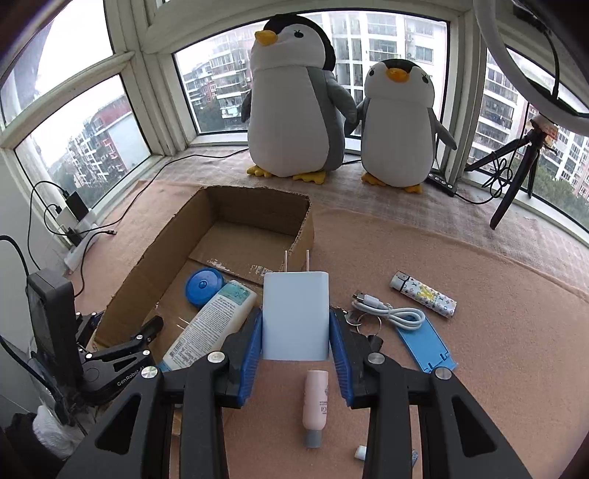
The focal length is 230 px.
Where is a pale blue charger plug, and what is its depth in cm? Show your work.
Position in the image: (295, 315)
Edge pixels: (295, 360), (296, 271)
Size in pixels = √((296 − 295)² + (360 − 271)²) = 89 px
Physical size ≈ 4.4 cm
Distance from the camera = focal length × physical size ÷ size in pixels = 230 × 4.4 ÷ 89 = 11.4 cm
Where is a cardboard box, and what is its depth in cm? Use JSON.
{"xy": [235, 235], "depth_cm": 30.3}
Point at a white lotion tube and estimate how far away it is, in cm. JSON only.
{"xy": [210, 328], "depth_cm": 19.3}
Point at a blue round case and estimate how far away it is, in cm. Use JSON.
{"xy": [204, 285], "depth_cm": 24.3}
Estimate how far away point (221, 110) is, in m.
0.494
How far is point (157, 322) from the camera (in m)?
0.212
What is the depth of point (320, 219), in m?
0.311
